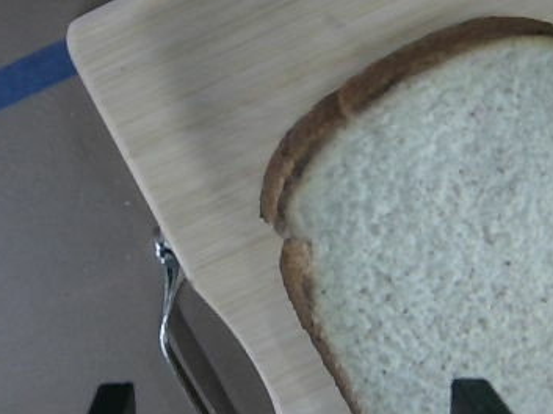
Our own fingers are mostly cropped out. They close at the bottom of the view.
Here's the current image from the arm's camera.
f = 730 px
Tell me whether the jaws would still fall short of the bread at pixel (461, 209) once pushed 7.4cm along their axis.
No.
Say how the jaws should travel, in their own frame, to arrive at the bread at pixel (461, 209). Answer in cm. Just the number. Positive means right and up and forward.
+4.8, +3.8, +4.0
